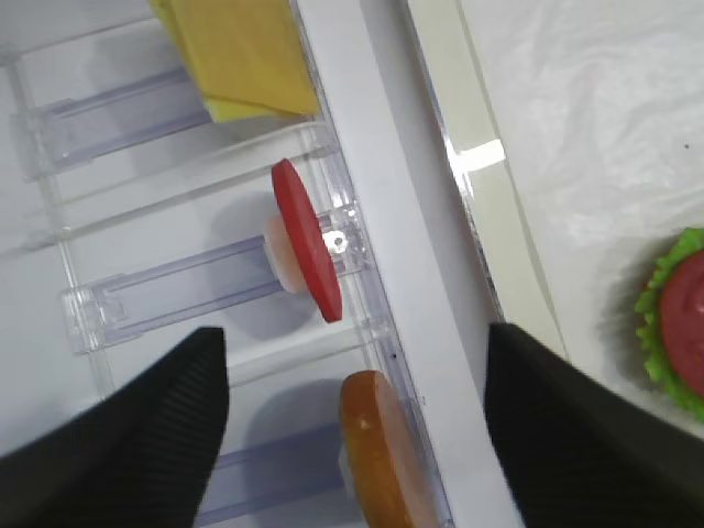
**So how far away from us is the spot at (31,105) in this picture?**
32.9 centimetres.

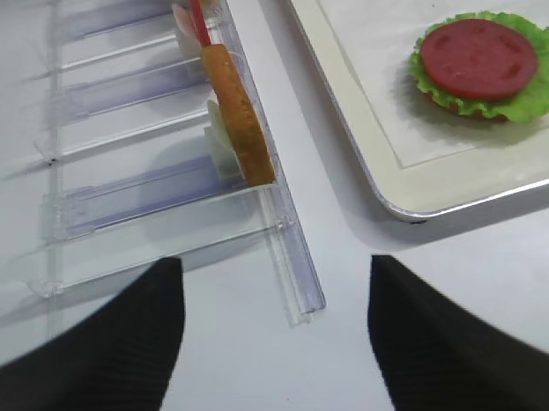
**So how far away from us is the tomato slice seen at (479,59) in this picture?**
32.1 centimetres.

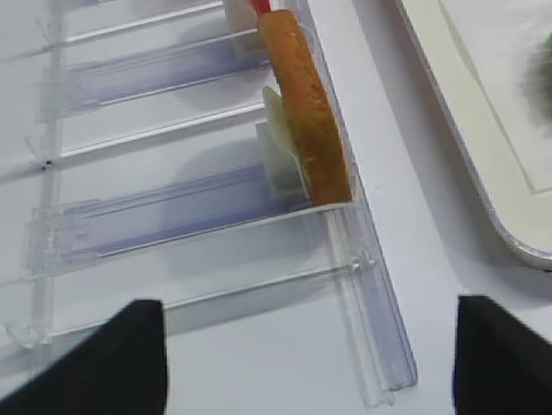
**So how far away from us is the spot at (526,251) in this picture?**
28.0 centimetres.

